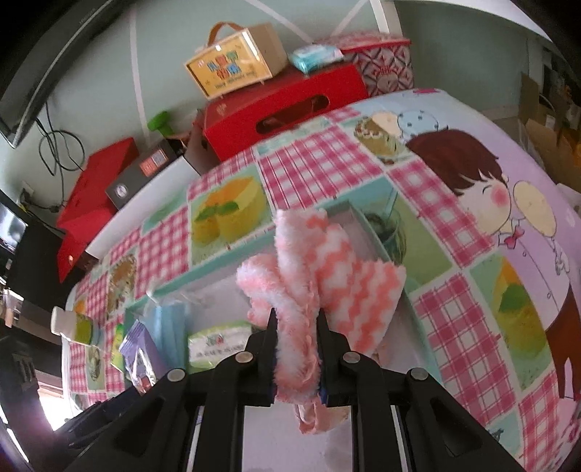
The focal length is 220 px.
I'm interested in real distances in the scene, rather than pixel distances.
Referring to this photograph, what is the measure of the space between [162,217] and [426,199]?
37.2cm

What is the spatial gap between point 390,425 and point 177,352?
0.18 m

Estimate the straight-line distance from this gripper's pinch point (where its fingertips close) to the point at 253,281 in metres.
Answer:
0.03

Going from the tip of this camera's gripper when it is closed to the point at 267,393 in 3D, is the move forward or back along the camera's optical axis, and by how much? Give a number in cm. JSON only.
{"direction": "back", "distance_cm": 6.5}

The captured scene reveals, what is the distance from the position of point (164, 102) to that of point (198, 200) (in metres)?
0.45

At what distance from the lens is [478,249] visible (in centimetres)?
13.7

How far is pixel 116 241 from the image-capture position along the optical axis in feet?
1.35

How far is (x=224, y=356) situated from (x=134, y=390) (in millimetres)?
134

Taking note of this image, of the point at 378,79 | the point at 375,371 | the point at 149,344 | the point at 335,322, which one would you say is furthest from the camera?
the point at 378,79

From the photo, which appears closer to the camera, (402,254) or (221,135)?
(402,254)

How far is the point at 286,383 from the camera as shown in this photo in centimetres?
7.7

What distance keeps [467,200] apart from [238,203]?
0.25 metres

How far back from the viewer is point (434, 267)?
150 mm

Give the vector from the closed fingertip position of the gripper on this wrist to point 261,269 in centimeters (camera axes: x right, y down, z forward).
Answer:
(-2.0, -2.9, 0.2)

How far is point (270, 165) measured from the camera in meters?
0.27

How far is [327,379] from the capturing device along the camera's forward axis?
6.9 cm

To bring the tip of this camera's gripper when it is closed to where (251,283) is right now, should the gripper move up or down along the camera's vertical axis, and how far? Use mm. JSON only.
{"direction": "up", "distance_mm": 20}

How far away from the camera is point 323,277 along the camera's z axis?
123 millimetres

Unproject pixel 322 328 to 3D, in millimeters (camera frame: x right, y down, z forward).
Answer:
(13, 33, 97)

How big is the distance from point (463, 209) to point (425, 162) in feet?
0.22

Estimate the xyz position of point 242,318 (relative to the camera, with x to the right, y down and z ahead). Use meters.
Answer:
(-0.046, 0.055, 0.187)

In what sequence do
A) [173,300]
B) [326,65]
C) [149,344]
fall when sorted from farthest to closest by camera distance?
[326,65] → [173,300] → [149,344]

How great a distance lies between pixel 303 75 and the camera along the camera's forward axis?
13.15 inches

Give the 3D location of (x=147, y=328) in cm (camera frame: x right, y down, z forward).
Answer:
(-15.1, 7.5, 18.5)

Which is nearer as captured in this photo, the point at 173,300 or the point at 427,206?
the point at 427,206

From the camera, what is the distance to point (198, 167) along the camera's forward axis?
376 mm

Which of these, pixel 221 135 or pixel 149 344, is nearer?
pixel 149 344
